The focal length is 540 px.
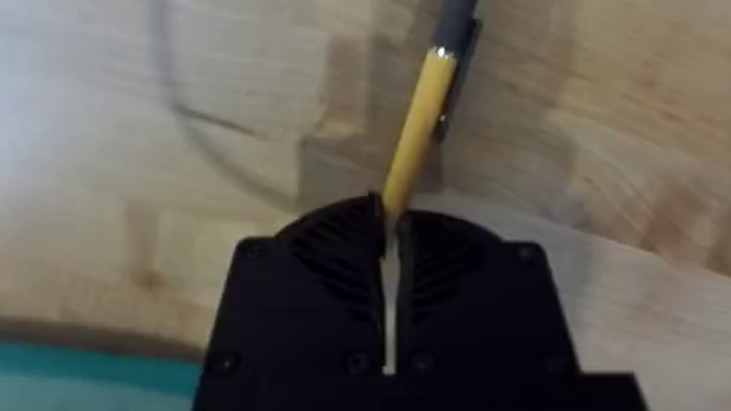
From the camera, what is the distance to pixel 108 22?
0.187 m

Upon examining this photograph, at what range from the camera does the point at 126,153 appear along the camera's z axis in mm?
212

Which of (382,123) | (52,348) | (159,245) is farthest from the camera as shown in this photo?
(52,348)

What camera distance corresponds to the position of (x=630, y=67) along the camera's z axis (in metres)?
0.191

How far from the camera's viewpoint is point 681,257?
0.756 ft

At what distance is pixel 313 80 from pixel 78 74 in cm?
8.4

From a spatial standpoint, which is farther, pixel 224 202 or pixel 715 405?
pixel 715 405

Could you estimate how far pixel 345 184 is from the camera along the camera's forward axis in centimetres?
21.6

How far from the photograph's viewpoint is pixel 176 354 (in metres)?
0.261

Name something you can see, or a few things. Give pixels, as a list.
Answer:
- yellow pen (425, 108)

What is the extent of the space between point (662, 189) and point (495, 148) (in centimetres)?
7.2

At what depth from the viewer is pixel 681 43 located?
18.6 centimetres

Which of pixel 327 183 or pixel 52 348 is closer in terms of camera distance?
pixel 327 183

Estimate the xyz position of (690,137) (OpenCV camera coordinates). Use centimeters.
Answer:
(12.6, -2.6, 20.4)

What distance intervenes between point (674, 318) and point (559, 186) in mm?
95

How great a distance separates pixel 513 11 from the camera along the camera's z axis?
0.182 m

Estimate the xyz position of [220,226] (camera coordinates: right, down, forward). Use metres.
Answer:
(-0.060, 0.008, 0.227)

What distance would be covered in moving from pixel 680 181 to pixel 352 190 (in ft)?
0.434
